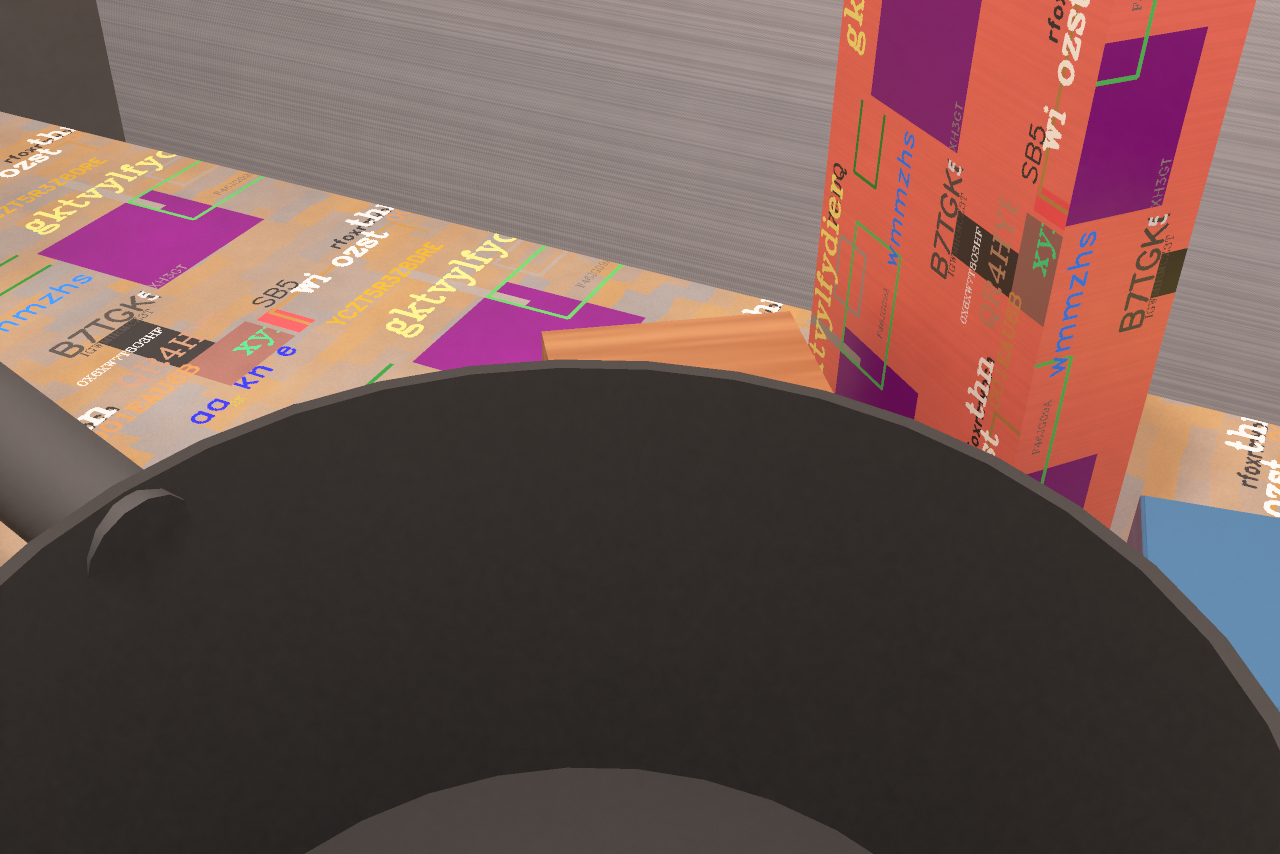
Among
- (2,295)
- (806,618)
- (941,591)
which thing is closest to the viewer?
(941,591)

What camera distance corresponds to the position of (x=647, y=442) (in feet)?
0.914

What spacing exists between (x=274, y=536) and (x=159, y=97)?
0.671 meters

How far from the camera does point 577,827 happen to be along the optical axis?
0.317m

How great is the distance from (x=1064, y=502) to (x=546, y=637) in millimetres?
120

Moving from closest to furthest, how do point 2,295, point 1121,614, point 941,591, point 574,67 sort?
point 1121,614 → point 941,591 → point 2,295 → point 574,67

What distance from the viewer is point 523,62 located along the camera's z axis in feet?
2.398

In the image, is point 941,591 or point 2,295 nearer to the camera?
point 941,591

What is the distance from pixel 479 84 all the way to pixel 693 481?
51.6 centimetres

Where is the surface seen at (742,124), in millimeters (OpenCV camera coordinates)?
(51, -150, 695)

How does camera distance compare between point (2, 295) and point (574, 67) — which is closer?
point (2, 295)

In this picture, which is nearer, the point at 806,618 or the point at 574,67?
the point at 806,618

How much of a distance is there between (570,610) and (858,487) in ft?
0.240

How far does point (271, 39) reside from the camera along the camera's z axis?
79.5 cm

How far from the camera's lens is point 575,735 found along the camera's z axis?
0.325 metres

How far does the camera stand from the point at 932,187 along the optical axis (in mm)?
338

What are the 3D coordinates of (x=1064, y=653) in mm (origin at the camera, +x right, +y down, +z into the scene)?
(75, 40, 246)

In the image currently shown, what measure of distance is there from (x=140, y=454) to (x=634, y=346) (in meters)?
0.167

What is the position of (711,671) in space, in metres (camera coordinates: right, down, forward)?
(0.016, 0.054, 0.310)

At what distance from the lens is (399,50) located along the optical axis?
761 millimetres

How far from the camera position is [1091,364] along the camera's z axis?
1.067 ft

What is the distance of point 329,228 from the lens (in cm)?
55.8

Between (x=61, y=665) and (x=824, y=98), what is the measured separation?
51.2cm
